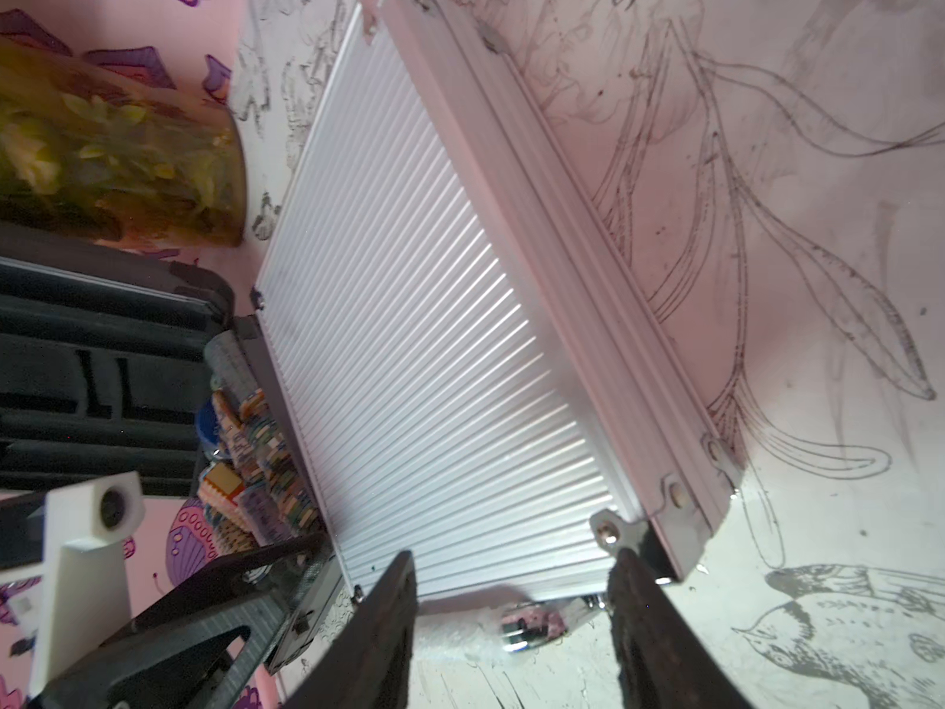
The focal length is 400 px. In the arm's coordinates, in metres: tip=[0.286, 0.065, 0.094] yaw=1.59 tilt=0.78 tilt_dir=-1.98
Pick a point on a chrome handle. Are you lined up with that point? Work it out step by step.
Chrome handle: pixel (531, 625)
Going straight down, the gripper lands at: (572, 527)
Error right in the picture ≈ -0.012 m
Error up in the picture ≈ -0.036 m
Picture right, in the arm's axes = (cos(yaw), sin(yaw)) = (cos(1.59), sin(1.59)) = (-0.019, 1.000)
Picture up, in the arm's axes = (-sin(yaw), cos(yaw)) = (-1.000, -0.019)
Move = error right × picture right + error up × picture up = -0.012 × (-0.019, 1.000) + (-0.036) × (-1.000, -0.019) = (0.036, -0.011) m
Goal = tip + move = (0.286, 0.065) + (0.036, -0.011) = (0.322, 0.054) m
Distance to move = √(0.036² + (-0.011)²) = 0.038 m
Lined up (within 0.02 m)? 0.038 ≥ 0.02, so no
